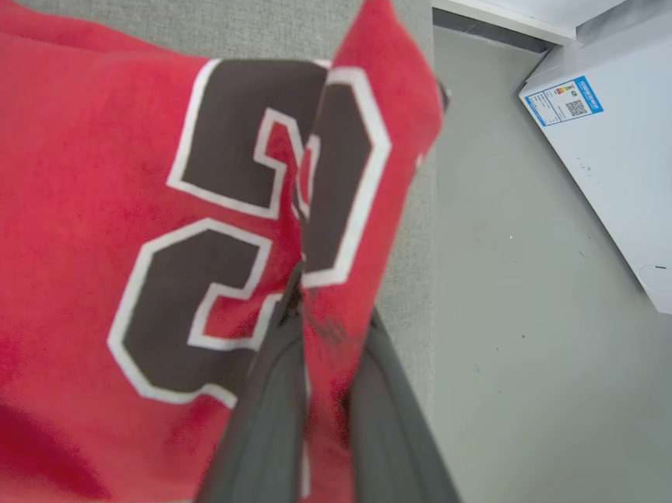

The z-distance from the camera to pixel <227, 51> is 16.5 centimeters.
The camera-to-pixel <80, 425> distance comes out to 12.9 centimeters.
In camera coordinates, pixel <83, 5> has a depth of 14.0 centimeters.
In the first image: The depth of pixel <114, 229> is 12.9 centimeters.
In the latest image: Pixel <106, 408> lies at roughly 13.0 centimeters from the camera.
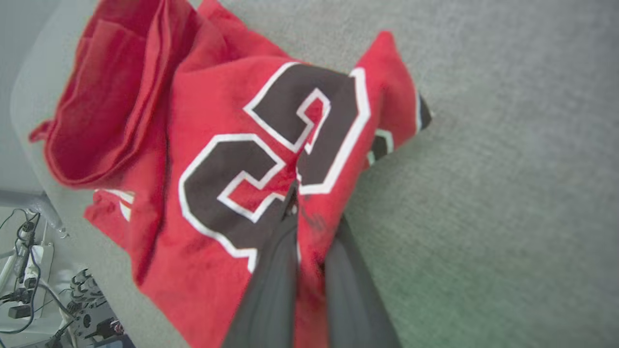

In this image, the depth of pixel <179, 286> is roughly 10.9 centimeters.
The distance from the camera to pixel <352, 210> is 12.5 centimeters.
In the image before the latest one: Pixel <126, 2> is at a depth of 14.7 centimeters.
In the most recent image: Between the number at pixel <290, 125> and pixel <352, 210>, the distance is 5.4 centimeters.
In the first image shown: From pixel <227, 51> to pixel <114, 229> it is 9.4 centimeters.
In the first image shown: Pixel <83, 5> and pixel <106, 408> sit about 15.3 centimeters from each other.
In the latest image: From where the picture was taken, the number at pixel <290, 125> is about 11.4 centimeters away.
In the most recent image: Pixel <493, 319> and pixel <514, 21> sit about 15.5 centimeters from each other.
